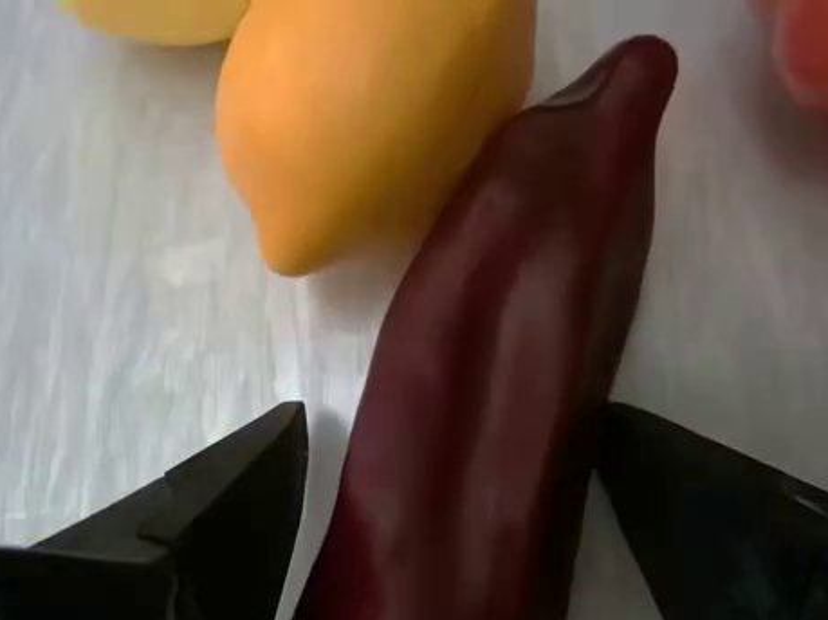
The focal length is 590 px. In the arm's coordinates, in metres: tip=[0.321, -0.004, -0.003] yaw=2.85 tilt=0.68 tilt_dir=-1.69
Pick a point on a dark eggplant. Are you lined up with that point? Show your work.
Dark eggplant: pixel (513, 343)
Spot straight below the gripper: (455, 431)
Gap right in the image ≈ 0.010 m
Gap up in the image ≈ 0.008 m
Image right, in the arm's axes = (cos(yaw), sin(yaw)) = (cos(2.85), sin(2.85)) = (-0.958, 0.287)
Image up, in the arm's axes = (-sin(yaw), cos(yaw)) = (-0.287, -0.958)
Move = gap right * image right + gap up * image up = 0.010 * (-0.958, 0.287) + 0.008 * (-0.287, -0.958) = (-0.012, -0.005) m
Goal = tip + move = (0.321, -0.004) + (-0.012, -0.005) = (0.309, -0.009) m
Length of the move = sqrt((-0.012)^2 + (-0.005)^2) = 0.013 m
Lined up (within 0.02 m)? 0.013 < 0.02, so yes
